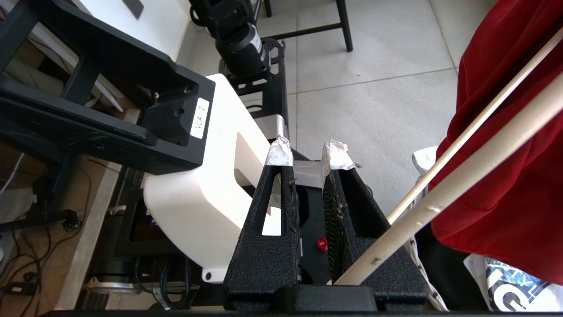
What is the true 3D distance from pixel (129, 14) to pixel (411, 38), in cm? 120.0
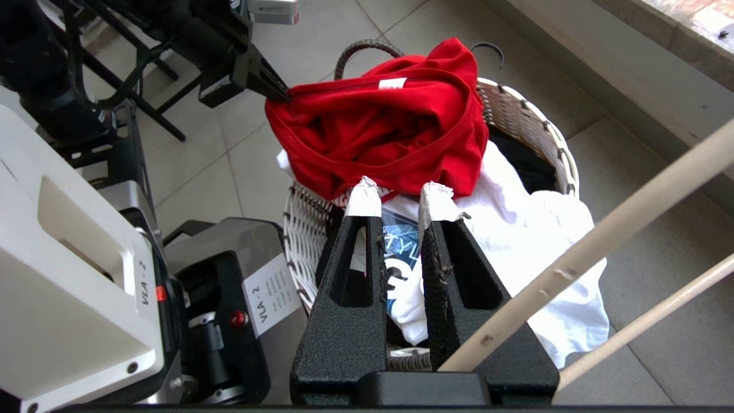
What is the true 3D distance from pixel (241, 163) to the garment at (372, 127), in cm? 86.8
